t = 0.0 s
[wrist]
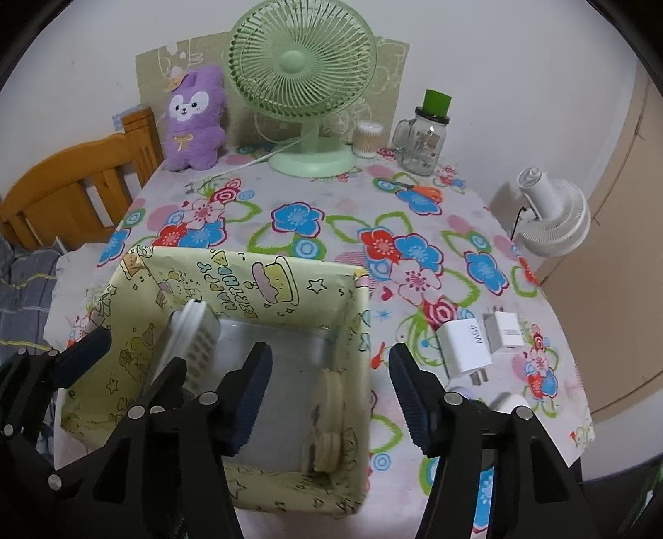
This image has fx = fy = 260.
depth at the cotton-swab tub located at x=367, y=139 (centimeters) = 47
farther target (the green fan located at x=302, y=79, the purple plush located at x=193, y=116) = purple plush
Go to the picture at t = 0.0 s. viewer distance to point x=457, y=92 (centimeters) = 43
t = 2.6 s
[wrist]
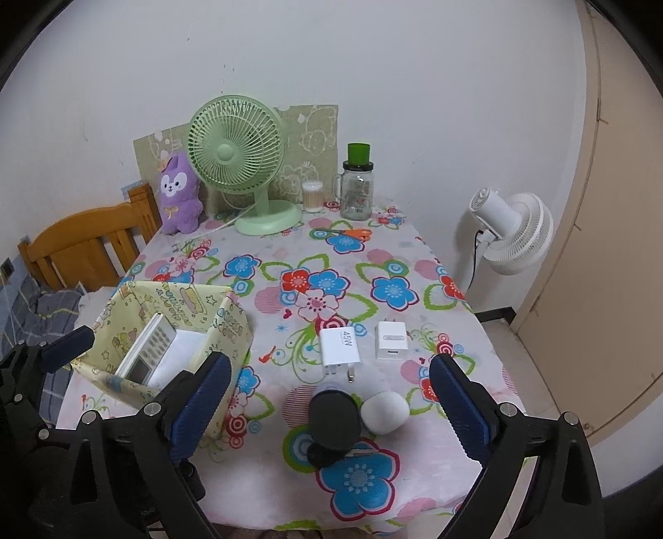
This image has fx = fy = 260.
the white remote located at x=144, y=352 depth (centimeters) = 27
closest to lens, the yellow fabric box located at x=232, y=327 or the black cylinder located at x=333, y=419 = black cylinder
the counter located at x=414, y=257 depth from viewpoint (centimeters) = 49
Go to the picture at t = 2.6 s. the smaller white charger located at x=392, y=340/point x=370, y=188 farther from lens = point x=370, y=188
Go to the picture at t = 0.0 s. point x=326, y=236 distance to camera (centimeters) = 33
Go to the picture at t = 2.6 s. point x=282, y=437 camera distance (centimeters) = 24
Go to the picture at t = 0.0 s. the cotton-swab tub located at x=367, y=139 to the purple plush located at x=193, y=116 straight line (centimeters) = 35
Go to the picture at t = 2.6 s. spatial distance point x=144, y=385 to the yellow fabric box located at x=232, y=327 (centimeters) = 17
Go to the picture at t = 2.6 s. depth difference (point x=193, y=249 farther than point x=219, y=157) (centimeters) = 13
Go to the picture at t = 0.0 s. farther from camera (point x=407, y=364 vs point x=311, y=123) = point x=311, y=123
